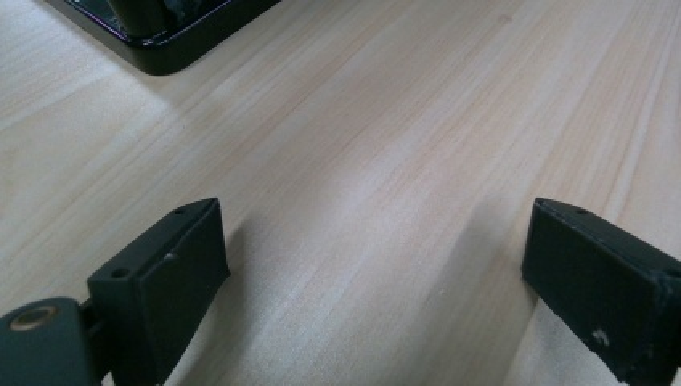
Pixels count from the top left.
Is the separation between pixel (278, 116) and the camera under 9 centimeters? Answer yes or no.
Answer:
No.
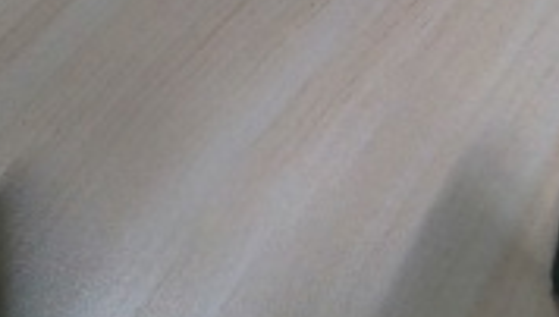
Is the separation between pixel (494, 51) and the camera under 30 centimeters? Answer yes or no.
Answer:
Yes.
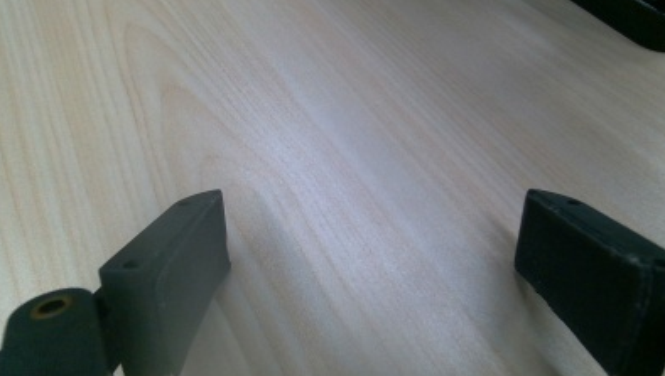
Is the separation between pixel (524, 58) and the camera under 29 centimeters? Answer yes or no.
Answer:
Yes.
